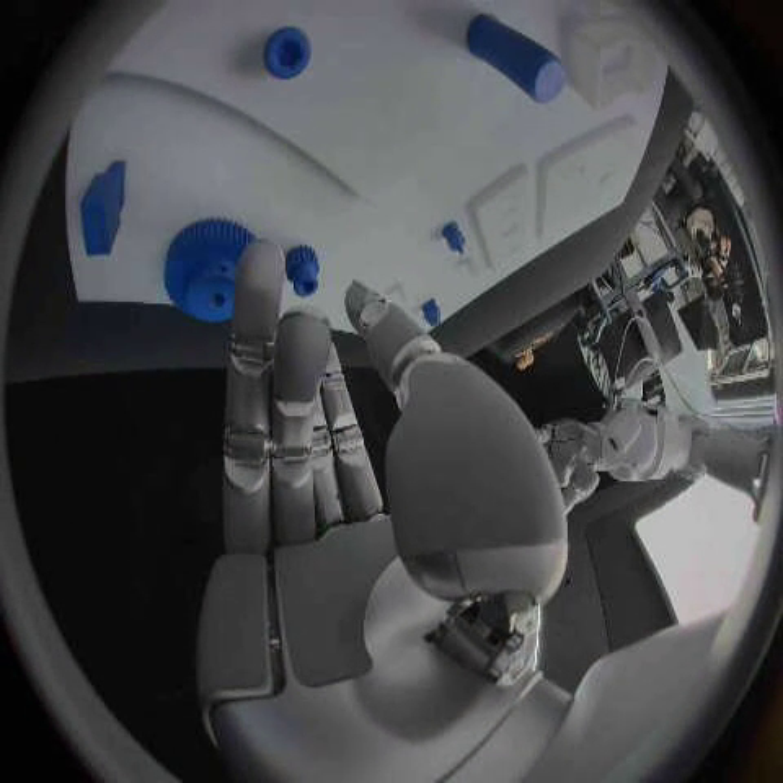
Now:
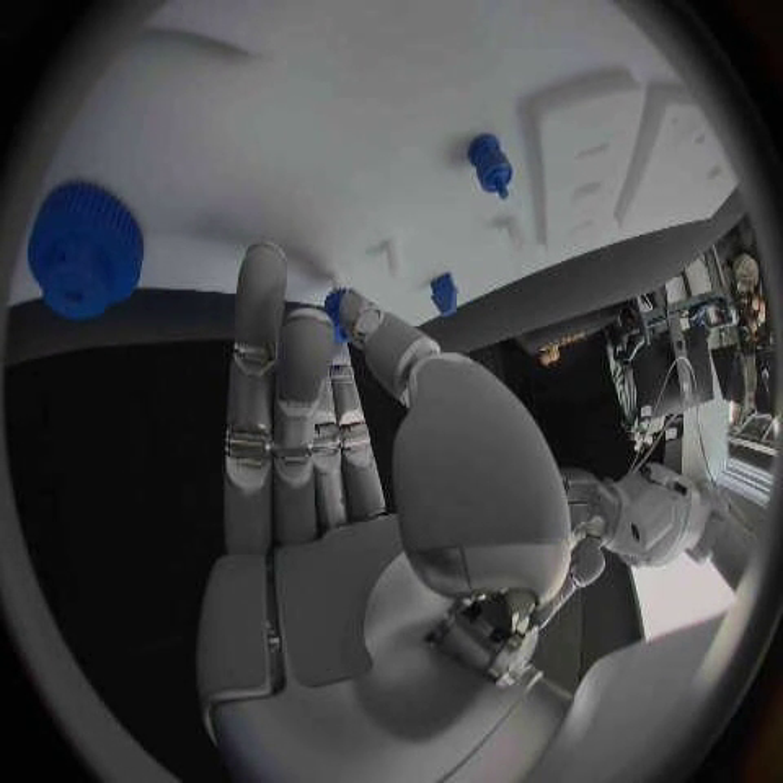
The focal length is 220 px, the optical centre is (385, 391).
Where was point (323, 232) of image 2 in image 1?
[365, 280]
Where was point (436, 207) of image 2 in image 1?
[425, 261]
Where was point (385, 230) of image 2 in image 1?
[398, 277]
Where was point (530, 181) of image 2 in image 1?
[476, 236]
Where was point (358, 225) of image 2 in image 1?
[384, 276]
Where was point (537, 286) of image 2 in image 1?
[495, 296]
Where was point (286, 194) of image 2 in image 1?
[352, 260]
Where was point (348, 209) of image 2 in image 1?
[381, 267]
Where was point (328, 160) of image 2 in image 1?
[377, 243]
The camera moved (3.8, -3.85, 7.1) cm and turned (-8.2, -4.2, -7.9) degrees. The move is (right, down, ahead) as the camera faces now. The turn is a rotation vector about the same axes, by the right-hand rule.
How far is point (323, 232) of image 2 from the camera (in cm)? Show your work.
Match in image 1: (365, 280)
Lens distortion: too large to triangulate
Estimated depth ≈ 9.5 cm
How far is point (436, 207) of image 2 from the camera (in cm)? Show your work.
Match in image 1: (425, 261)
Lens distortion: too large to triangulate
Estimated depth ≈ 9.4 cm
